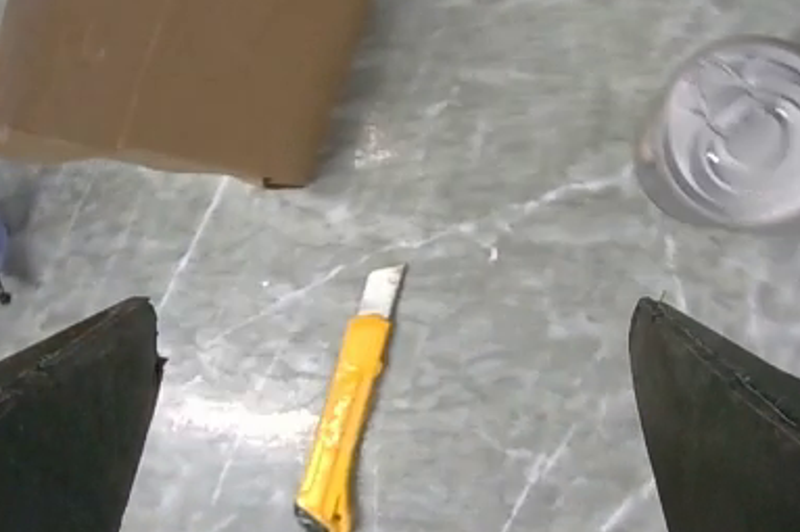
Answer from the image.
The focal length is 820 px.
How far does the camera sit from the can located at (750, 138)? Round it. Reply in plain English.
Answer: I'd estimate 32 centimetres.
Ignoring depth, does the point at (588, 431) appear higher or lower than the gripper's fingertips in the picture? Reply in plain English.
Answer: In the picture, the point at (588, 431) appears lower than the gripper's fingertips.
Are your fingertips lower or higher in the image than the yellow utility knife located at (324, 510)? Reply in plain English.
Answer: In the image, the fingertips appear higher than the yellow utility knife located at (324, 510).
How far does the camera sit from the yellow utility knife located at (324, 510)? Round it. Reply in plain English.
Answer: I'd estimate 44 centimetres.
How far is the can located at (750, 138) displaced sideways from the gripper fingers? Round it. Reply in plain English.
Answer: 13 centimetres to the right.
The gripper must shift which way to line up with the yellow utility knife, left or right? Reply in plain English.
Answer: I'd say left.
